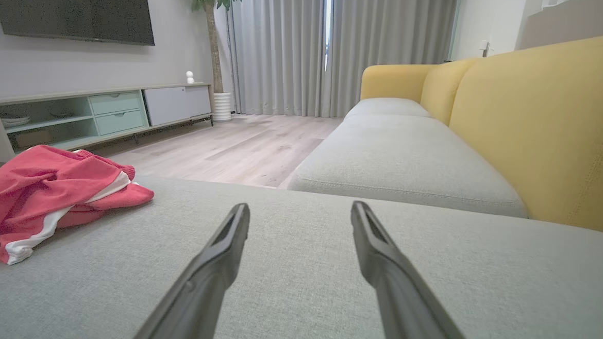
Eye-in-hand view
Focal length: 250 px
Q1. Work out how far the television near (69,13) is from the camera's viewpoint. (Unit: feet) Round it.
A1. approx. 6 ft

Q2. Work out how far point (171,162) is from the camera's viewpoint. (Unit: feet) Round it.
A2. approx. 6 ft

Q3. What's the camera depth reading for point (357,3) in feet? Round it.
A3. approx. 11 ft

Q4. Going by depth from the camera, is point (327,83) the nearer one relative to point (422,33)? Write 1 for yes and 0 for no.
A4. 0

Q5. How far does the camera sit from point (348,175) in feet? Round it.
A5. approx. 2 ft

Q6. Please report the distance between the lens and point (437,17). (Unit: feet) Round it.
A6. approx. 10 ft

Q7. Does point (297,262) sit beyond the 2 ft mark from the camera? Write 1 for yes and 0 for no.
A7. 0

